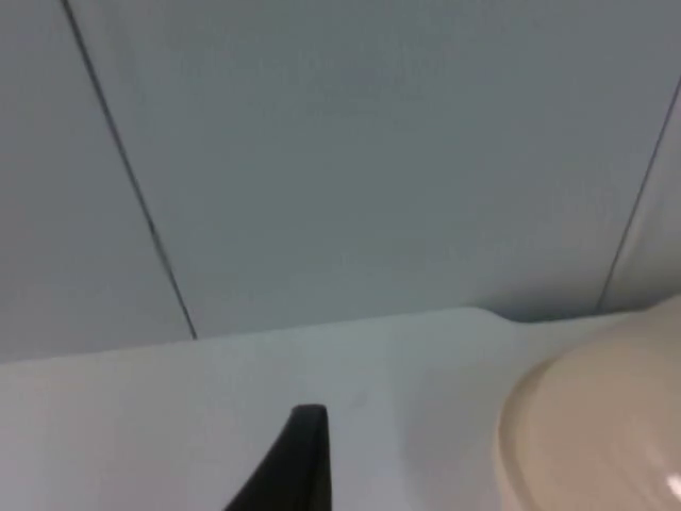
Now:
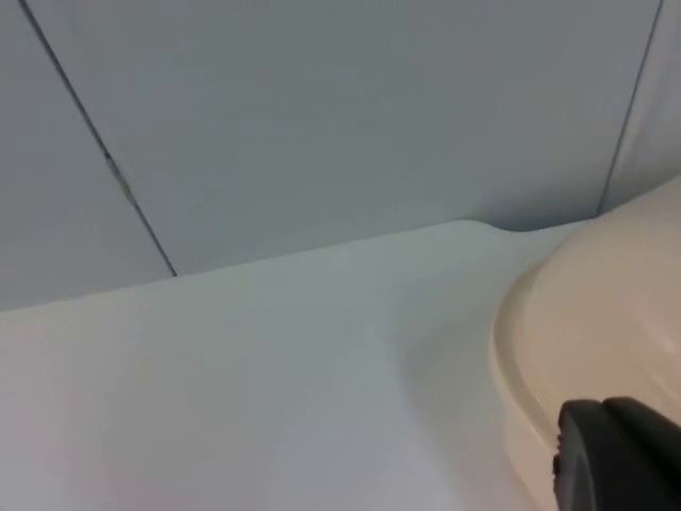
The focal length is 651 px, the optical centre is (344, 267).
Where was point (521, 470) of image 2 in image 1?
out of view
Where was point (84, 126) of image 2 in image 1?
[135, 199]
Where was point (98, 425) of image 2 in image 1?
[111, 478]
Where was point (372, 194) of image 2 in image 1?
[388, 277]
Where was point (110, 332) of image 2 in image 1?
[128, 387]
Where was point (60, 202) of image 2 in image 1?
[100, 264]
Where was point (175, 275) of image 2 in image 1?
[195, 337]
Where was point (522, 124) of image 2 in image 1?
[532, 226]
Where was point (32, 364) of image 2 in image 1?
[52, 413]
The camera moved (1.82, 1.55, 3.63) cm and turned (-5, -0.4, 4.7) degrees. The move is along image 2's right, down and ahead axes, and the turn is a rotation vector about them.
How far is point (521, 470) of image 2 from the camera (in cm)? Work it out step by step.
Match in image 1: out of view, so can't triangulate
Estimated depth ≈ 43.3 cm
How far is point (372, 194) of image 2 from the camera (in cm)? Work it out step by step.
Match in image 1: (388, 277)
Lens distortion: small
With the camera's turn undone = (388, 277) rotated by (5, 0.4, -4.7) degrees = (391, 216)
Shift in y = 216 - 194 = 22 px
Pixels from centre = 216 - 267 = -51 px
Depth = (focal length × move down - pixels from centre × move ahead) / shift = (651 × 1.55 - (-51) × 3.63) / 22 = (1009.05 - (-185.13)) / 22 = 1194.18 / 22 = 54.3 cm
